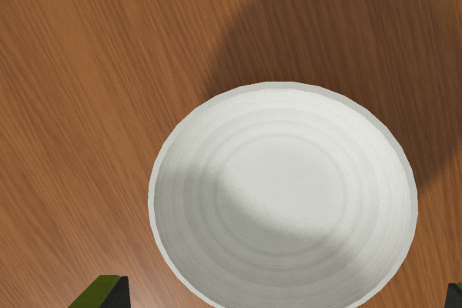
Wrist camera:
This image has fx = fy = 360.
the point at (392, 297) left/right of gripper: right
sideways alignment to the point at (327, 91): 2.0 centimetres to the right
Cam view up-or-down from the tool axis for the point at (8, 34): up
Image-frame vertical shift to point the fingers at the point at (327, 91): up
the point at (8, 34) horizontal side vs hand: left
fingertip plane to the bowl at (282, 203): 8.9 centimetres
